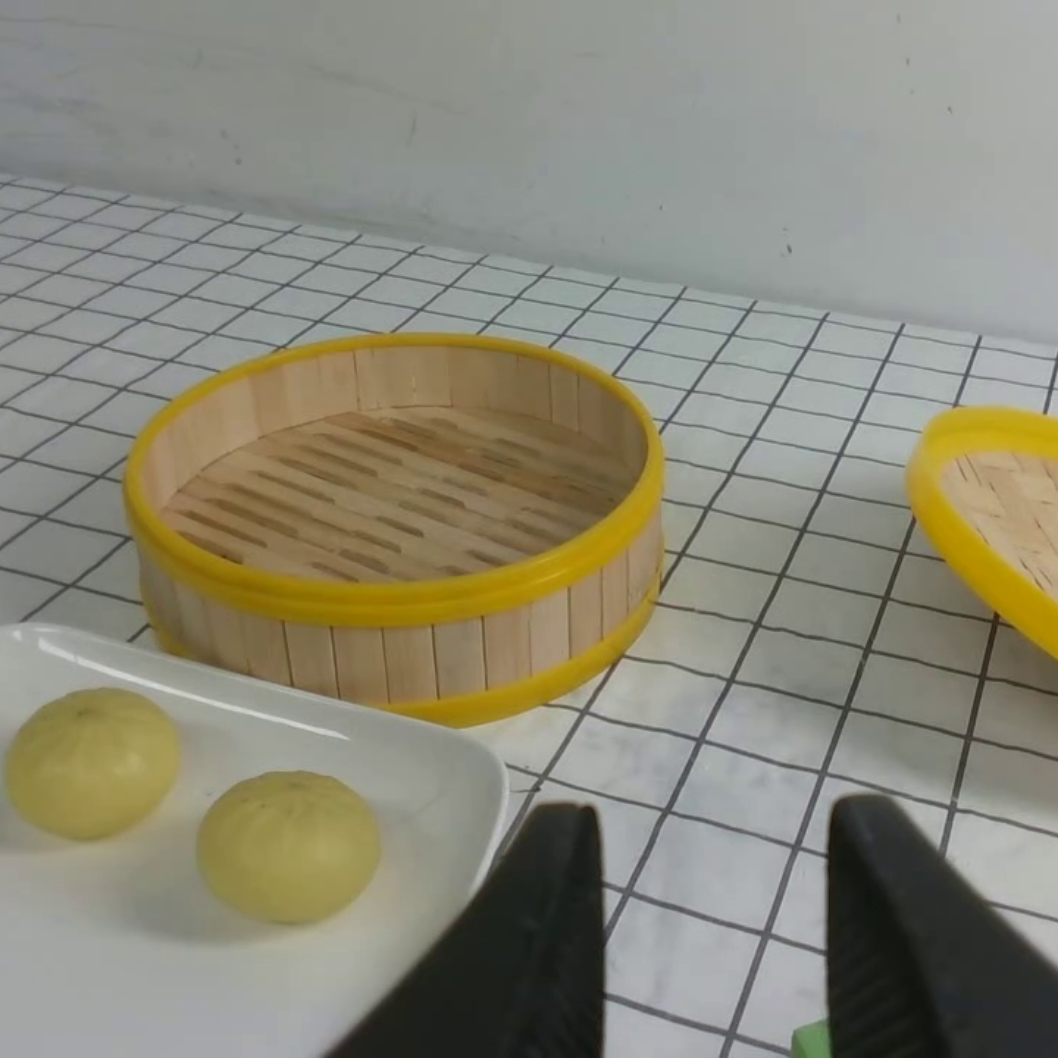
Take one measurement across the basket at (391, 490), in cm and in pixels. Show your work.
Actual span ~ 20.4 cm
Opposite edges: (131, 529), (660, 529)
Span in the image = 660 - 131 = 529 px
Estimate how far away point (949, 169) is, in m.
0.781
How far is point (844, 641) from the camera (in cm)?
56.2
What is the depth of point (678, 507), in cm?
65.1
